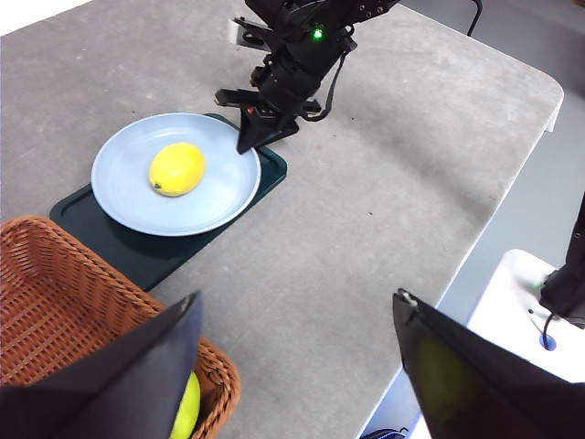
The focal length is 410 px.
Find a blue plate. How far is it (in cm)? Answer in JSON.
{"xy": [220, 196], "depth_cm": 52.6}
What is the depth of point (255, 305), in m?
0.45
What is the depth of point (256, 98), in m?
0.51
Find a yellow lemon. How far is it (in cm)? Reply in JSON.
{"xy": [178, 168], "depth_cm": 49.2}
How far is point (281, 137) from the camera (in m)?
0.56
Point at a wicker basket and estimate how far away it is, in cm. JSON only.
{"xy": [55, 293], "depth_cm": 43.0}
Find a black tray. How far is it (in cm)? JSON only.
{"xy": [138, 251], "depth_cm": 47.0}
